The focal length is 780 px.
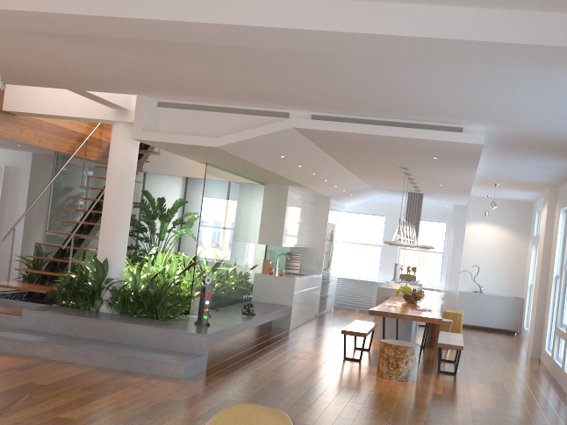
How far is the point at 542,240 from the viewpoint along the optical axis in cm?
1227

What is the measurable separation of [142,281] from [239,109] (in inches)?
105

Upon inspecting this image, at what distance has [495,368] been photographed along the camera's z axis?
10434mm

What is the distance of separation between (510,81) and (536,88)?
27 cm

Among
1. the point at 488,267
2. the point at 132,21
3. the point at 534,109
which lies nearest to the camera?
the point at 132,21

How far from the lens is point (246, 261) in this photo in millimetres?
11924

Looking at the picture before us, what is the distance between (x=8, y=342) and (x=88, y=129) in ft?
14.4

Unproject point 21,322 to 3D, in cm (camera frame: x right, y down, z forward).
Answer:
(-283, 120, 853)

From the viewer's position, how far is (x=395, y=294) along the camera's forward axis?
36.9ft

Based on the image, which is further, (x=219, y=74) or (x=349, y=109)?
(x=349, y=109)

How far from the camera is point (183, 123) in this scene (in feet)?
25.7

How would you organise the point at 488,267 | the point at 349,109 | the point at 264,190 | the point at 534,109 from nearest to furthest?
1. the point at 534,109
2. the point at 349,109
3. the point at 264,190
4. the point at 488,267

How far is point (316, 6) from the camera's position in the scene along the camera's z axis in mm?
4238

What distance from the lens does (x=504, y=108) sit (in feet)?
20.3

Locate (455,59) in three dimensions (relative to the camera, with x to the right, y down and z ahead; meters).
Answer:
(0.99, -0.89, 4.49)

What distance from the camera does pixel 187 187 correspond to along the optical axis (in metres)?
13.5

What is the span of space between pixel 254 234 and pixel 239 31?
309 inches

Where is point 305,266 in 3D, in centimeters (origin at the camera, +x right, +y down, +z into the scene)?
(43, 104, 1482)

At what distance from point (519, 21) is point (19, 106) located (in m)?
6.88

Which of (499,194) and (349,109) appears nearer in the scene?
(349,109)

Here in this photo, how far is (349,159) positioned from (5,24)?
5.42m

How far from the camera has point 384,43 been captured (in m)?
4.33

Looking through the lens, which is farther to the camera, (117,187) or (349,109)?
(117,187)
